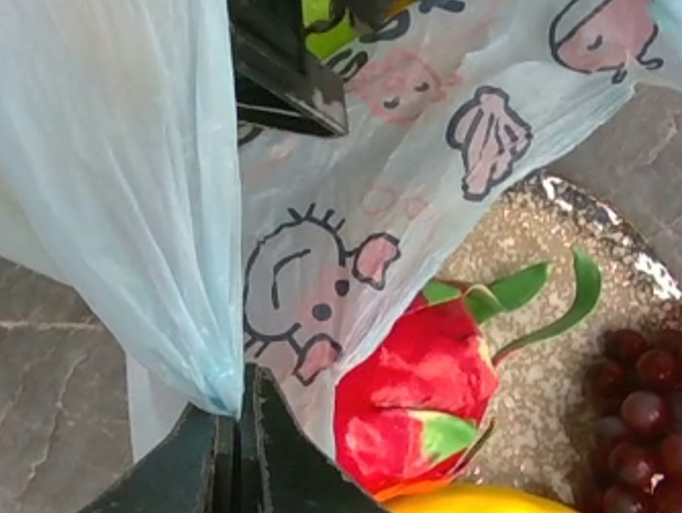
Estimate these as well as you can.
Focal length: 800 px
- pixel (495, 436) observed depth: 16.4 inches
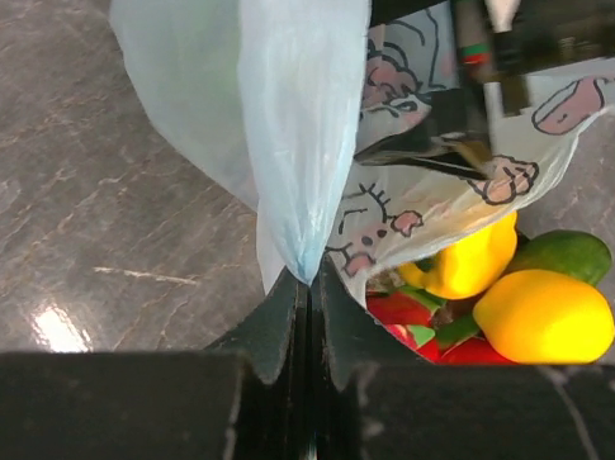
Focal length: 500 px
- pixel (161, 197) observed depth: 13.1 inches
